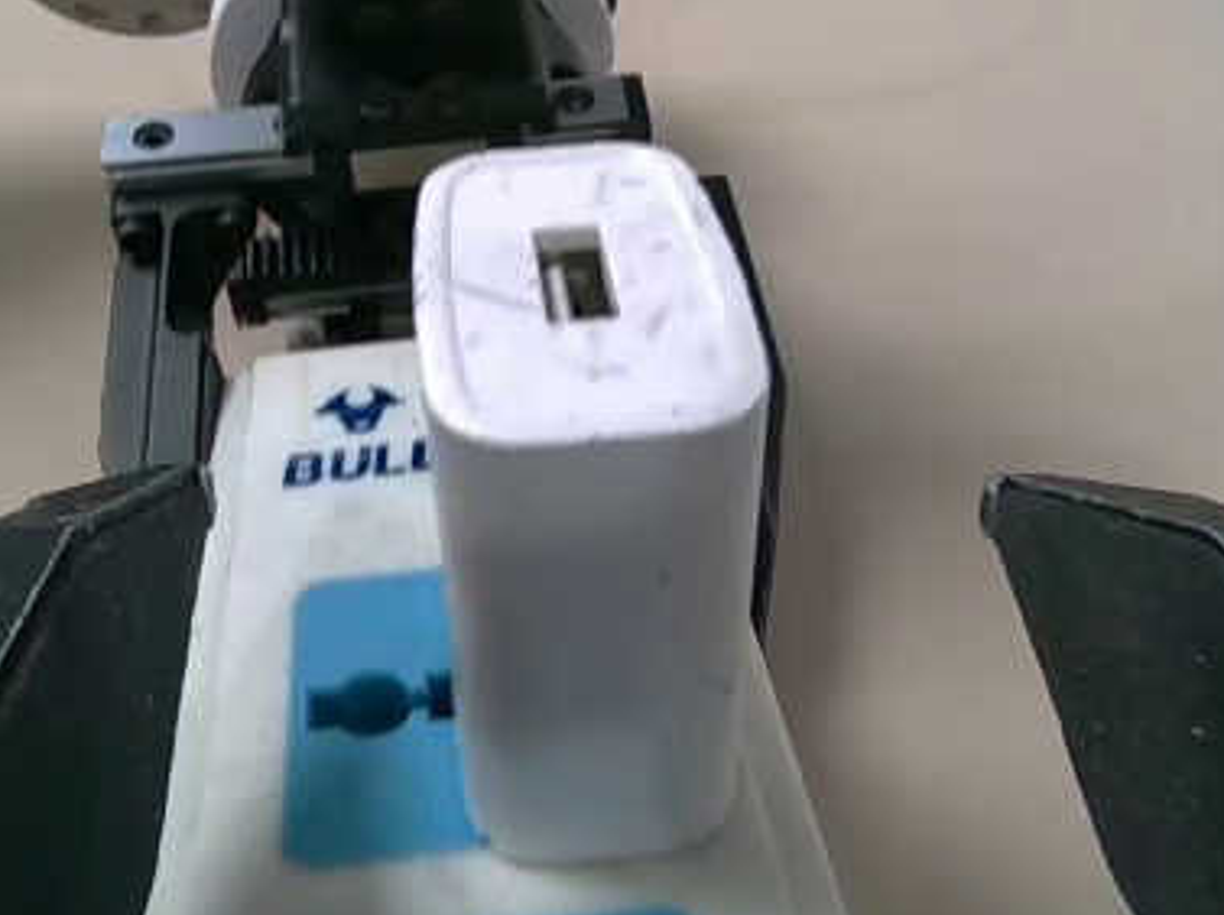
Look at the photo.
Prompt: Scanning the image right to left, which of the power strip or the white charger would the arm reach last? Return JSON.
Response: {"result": "the power strip"}

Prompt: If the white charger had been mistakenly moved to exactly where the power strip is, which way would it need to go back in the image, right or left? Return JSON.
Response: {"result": "right"}

